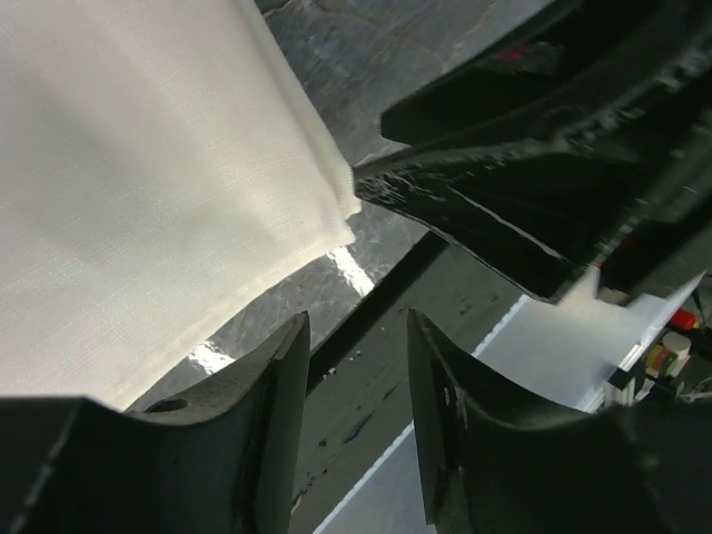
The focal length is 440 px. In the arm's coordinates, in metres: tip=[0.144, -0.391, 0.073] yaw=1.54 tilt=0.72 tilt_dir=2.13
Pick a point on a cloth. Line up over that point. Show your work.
Cloth: pixel (176, 177)
Going straight down, the gripper lands at: (273, 254)
Error right in the picture ≈ -0.034 m
Error up in the picture ≈ 0.041 m
Picture right, in the arm's axes = (cos(yaw), sin(yaw)) = (cos(1.54), sin(1.54)) = (0.031, 1.000)
Picture up, in the arm's axes = (-sin(yaw), cos(yaw)) = (-1.000, 0.031)
Move = error right × picture right + error up × picture up = -0.034 × (0.031, 1.000) + 0.041 × (-1.000, 0.031) = (-0.042, -0.033) m
New position = tip + move = (0.144, -0.391) + (-0.042, -0.033) = (0.102, -0.424) m
Length of the move = √((-0.042)² + (-0.033)²) = 0.053 m
Lined up to begin with (within 0.02 m)? 0.053 ≥ 0.02, so no
